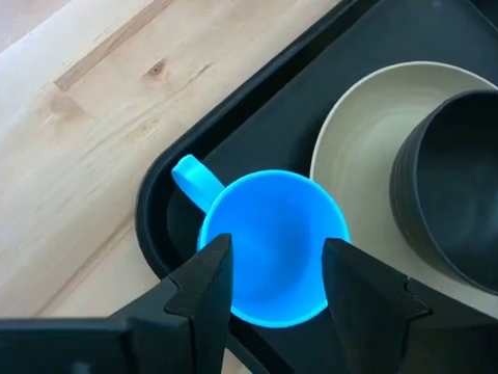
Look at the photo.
The gap between the jaw tips and the cup at (270, 244) is about 171 mm.
